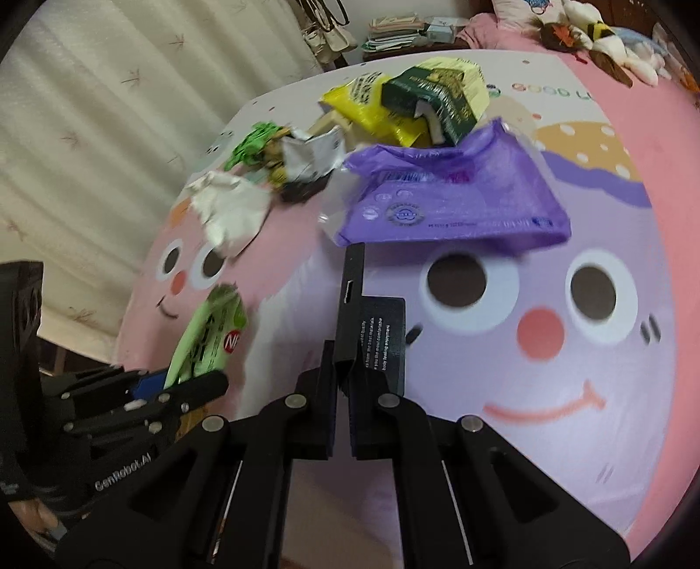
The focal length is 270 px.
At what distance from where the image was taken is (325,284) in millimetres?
196

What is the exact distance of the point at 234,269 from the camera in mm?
247

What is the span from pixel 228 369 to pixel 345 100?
0.262m

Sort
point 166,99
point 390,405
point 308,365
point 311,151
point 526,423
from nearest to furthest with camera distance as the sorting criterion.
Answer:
point 390,405
point 526,423
point 308,365
point 311,151
point 166,99

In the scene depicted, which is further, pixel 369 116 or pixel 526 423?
pixel 369 116

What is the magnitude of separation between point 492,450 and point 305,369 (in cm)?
13.7

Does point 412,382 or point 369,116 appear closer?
point 412,382

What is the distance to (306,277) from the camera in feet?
0.676

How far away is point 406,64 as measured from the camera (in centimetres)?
32.5

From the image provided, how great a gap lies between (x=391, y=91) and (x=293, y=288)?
0.174 meters

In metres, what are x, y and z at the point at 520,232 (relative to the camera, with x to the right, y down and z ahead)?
(0.094, -0.023, 0.119)

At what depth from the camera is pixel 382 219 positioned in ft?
0.505

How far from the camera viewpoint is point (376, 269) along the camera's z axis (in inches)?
7.24

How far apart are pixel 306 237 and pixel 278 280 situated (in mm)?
44

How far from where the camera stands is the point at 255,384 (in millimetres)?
182

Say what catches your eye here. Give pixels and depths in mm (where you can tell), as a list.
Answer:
- purple bag [451,201]
- black box [376,337]: 129 mm

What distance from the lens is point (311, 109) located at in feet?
1.142

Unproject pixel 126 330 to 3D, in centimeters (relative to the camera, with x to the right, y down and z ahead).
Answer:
(-33.8, 8.4, 31.2)
